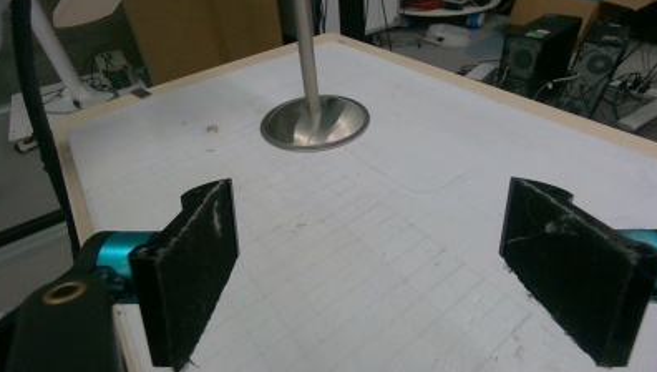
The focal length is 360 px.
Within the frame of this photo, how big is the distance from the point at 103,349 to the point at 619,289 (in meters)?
0.080

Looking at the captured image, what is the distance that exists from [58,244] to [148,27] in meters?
1.080

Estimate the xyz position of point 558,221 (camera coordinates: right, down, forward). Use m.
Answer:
(0.048, 0.008, 0.075)

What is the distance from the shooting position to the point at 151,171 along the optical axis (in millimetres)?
436

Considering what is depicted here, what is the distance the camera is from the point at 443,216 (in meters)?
0.334

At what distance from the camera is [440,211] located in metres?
0.339

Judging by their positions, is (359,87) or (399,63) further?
(399,63)

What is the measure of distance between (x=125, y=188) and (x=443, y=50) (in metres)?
2.710

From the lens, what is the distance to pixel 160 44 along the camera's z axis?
5.957 ft

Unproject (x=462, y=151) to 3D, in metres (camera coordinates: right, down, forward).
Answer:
(0.153, -0.039, 0.411)

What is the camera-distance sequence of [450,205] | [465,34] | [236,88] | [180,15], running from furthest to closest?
[465,34]
[180,15]
[236,88]
[450,205]

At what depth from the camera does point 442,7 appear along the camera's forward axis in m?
3.114

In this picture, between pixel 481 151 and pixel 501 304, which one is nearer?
pixel 501 304

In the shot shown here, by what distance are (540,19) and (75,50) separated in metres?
2.802

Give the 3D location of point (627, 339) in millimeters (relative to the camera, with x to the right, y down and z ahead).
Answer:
(53, 27, 63)

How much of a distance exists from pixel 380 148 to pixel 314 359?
0.259m

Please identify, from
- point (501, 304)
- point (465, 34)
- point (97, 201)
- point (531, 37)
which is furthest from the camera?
point (465, 34)

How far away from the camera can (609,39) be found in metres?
1.468

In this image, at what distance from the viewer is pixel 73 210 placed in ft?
1.293

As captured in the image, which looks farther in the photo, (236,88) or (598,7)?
(598,7)

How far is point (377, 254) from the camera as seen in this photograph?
0.306 meters

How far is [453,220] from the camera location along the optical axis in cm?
32.9

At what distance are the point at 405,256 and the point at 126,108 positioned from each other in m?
0.520
